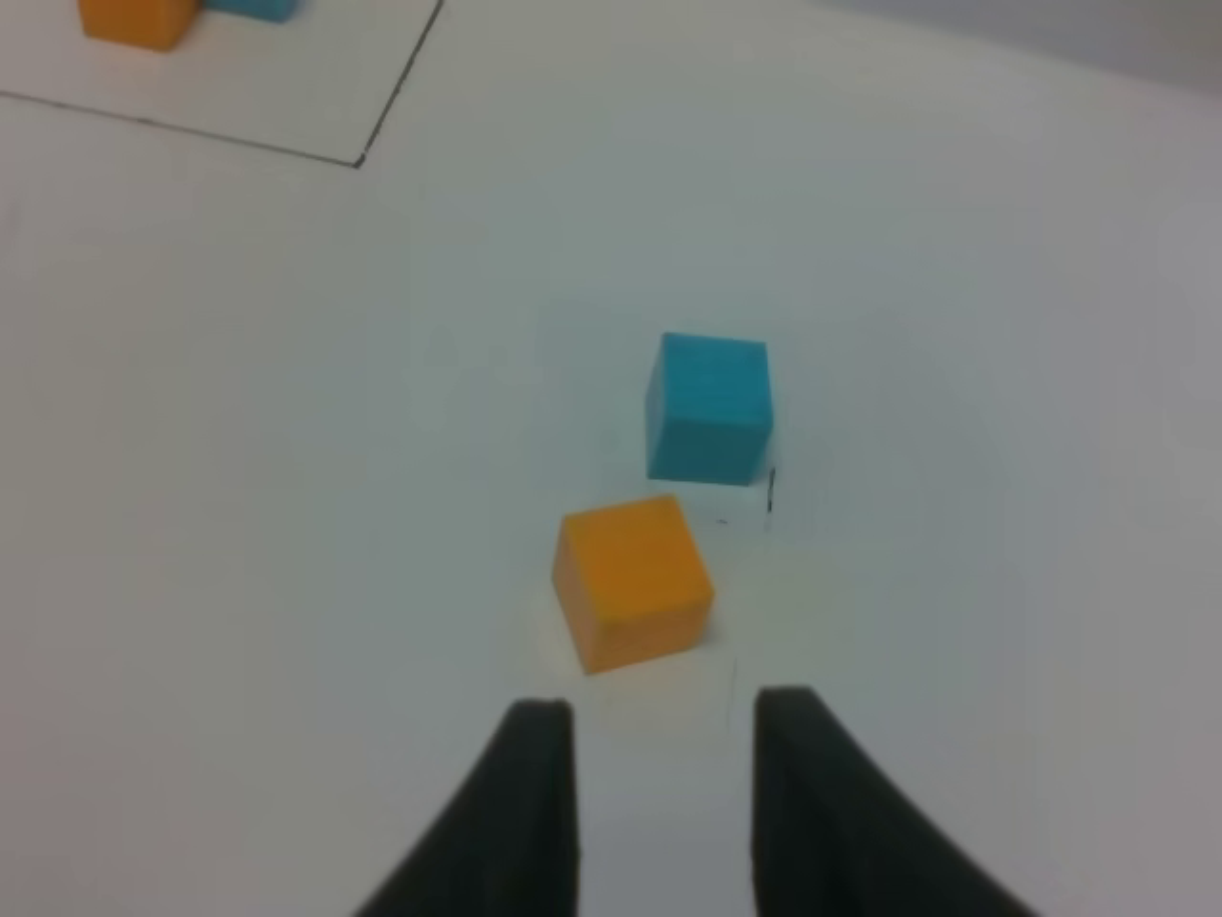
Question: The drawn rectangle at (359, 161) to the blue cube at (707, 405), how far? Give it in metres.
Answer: Roughly 0.230 metres in a straight line.

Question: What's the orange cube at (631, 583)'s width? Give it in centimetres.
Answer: It measures about 5.0 centimetres.

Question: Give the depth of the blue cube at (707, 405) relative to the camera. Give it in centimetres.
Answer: Close to 41.5 centimetres.

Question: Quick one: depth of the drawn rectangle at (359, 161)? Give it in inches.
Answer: Looks like 21.2 inches.

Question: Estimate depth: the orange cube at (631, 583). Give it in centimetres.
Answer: Roughly 36.7 centimetres.

